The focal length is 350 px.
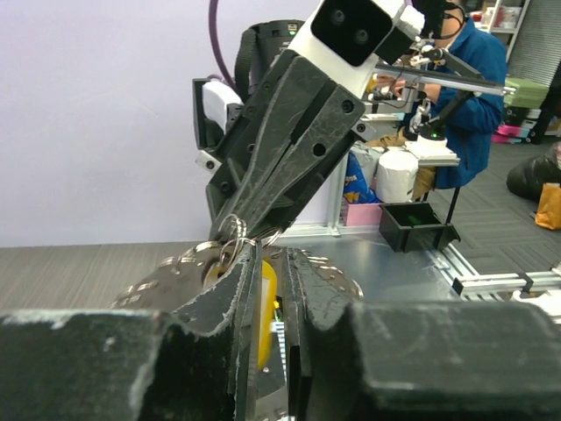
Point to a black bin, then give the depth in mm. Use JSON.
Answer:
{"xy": [416, 227], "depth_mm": 811}

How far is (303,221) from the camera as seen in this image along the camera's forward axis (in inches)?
36.91

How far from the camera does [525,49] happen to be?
407.2 centimetres

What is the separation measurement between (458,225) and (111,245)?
2362 millimetres

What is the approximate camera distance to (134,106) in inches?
28.78

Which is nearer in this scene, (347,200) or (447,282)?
(447,282)

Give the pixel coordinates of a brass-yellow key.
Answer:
(266, 307)

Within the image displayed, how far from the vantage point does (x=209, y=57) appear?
2.313 feet

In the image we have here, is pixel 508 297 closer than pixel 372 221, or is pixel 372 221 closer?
pixel 508 297

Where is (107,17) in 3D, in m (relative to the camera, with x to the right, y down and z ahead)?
(-0.331, -0.370, 0.648)

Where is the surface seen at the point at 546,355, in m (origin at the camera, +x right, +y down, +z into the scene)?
(0.025, 0.014, 0.032)

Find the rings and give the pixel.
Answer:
(188,260)

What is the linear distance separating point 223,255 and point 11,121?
0.801 meters

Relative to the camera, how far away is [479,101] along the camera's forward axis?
1225 millimetres

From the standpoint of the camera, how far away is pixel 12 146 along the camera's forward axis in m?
0.735

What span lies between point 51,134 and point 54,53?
16.7 cm

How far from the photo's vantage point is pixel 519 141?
13.779ft

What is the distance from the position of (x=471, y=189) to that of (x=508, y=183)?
358mm

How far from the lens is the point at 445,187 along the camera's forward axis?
144.1 centimetres

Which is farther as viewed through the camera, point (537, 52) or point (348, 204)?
point (537, 52)
